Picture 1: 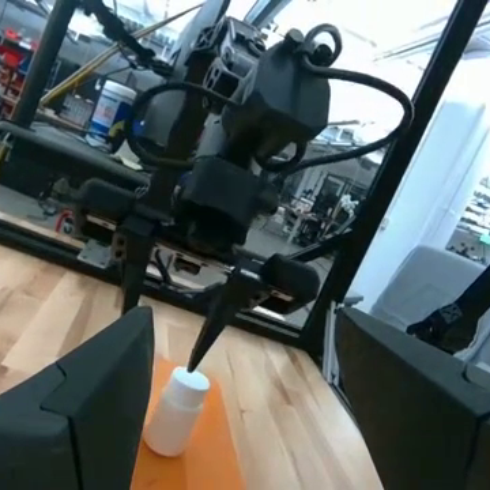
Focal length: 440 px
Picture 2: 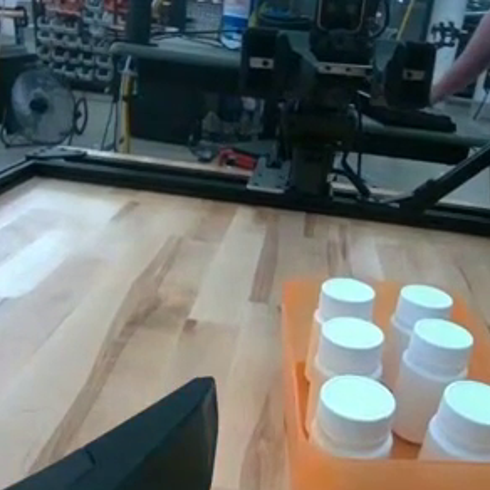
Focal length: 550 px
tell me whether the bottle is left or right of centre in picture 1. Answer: Left
